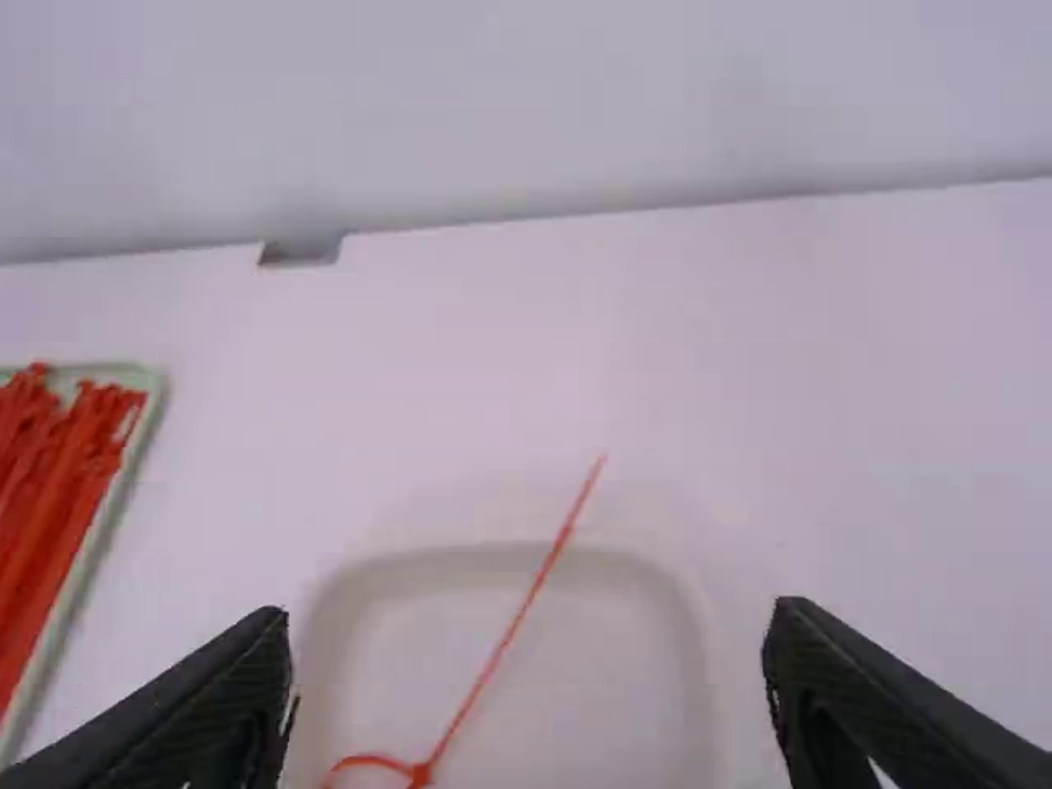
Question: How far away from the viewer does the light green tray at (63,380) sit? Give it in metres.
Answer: 0.448 metres

